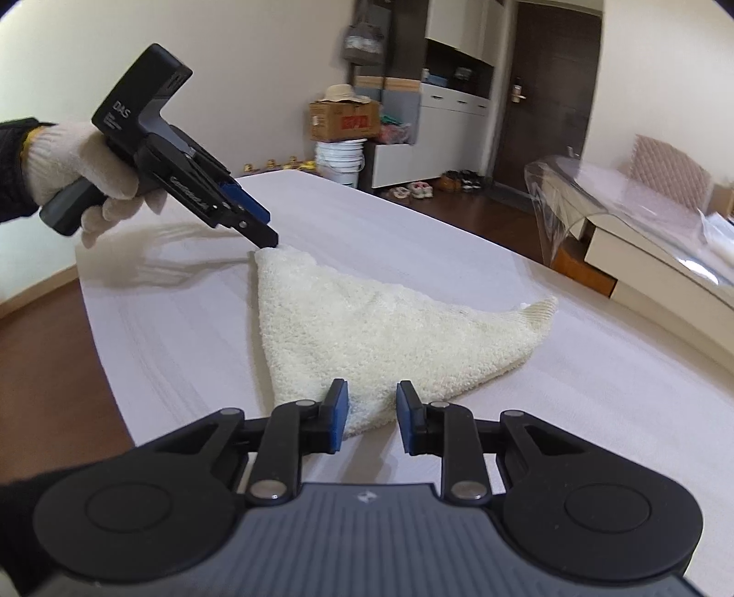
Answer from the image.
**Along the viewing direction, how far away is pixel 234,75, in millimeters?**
Roughly 1406 millimeters.

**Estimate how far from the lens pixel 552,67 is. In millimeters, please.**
Roughly 2187 millimeters.

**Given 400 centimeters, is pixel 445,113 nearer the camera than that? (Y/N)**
Y.

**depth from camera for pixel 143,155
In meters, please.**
Roughly 0.174 meters.

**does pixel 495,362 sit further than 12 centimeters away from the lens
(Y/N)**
Y.

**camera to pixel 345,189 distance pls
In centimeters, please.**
Roughly 48.0 centimeters.

